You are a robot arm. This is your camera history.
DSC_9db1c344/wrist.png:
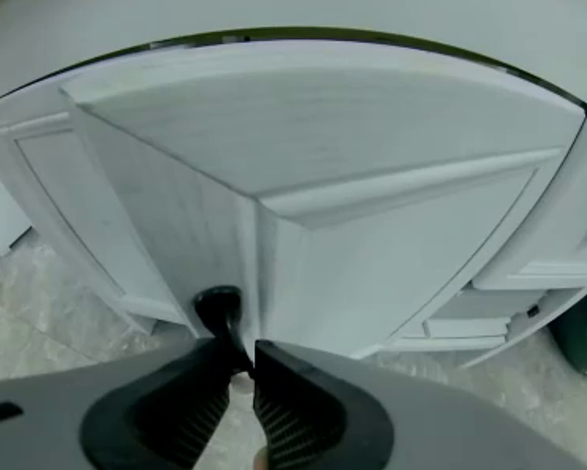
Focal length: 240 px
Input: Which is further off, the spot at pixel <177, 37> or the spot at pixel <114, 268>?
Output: the spot at pixel <114, 268>
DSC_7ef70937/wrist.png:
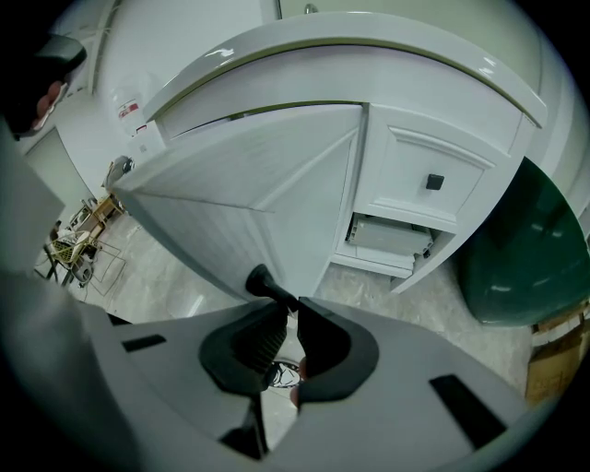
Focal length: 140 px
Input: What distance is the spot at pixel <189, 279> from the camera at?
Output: 0.717m
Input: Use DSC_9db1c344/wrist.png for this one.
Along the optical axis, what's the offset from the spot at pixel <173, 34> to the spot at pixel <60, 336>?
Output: 0.415m
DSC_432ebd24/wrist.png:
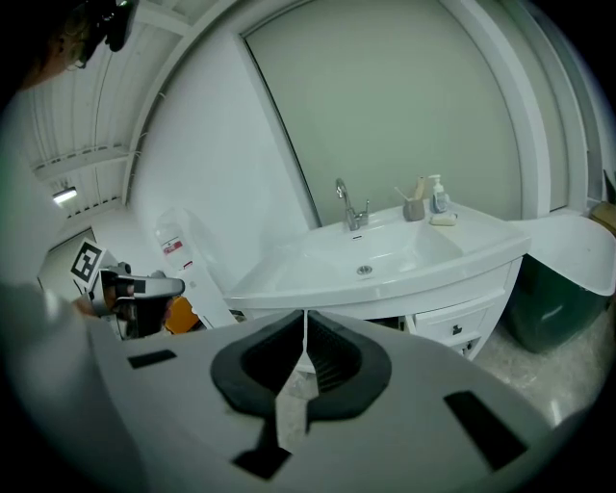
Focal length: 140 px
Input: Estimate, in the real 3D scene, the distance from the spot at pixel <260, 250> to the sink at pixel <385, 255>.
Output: 0.822m
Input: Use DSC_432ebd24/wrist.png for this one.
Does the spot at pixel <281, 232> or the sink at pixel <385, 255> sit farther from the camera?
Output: the spot at pixel <281, 232>
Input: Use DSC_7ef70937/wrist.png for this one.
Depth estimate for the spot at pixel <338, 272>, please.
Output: 0.660m
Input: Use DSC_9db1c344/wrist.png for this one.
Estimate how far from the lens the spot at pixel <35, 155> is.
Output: 0.158m
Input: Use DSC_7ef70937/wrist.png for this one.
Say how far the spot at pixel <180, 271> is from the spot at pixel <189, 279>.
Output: 0.123m
